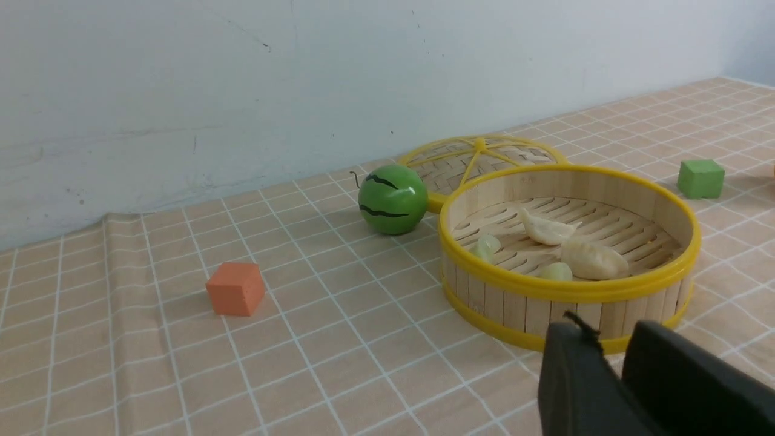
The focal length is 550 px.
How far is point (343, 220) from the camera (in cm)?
64.1
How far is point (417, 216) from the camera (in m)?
0.586
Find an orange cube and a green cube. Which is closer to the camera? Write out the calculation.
Orange cube: at (235, 283), depth ≈ 48.2 cm
Green cube: at (700, 173), depth ≈ 60.4 cm
Depths: 48.2 < 60.4
Closer: orange cube
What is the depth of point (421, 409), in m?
0.390
